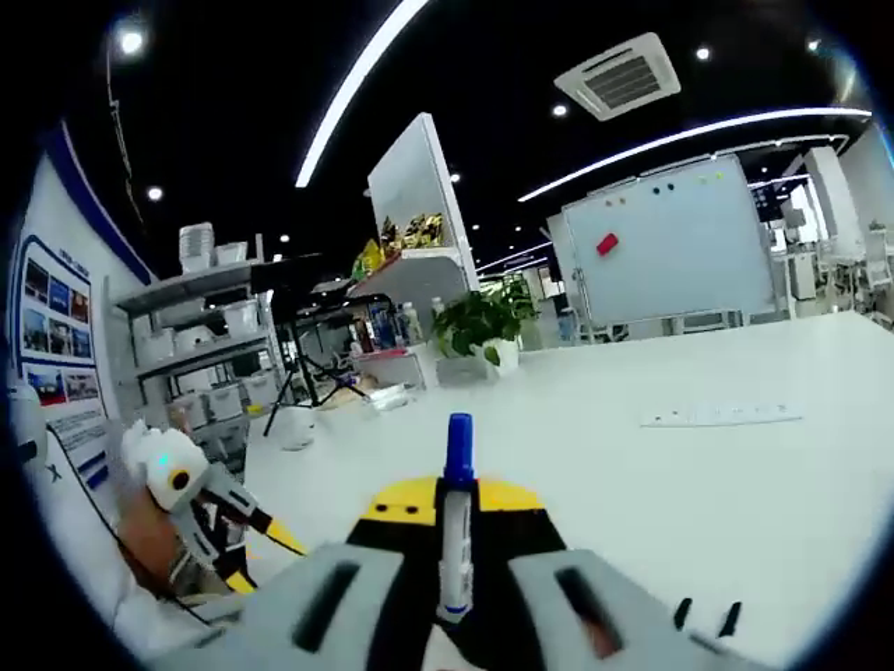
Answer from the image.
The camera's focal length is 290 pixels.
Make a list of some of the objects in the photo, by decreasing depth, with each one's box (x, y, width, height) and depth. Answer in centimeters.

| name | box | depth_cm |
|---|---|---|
| white plastic bin | [243, 370, 35, 38] | 185.5 |
| white plastic bin | [215, 242, 34, 24] | 175.2 |
| white plastic bin | [224, 299, 36, 38] | 174.6 |
| white plastic bin | [207, 383, 36, 38] | 158.1 |
| green potted plant | [433, 278, 103, 98] | 89.0 |

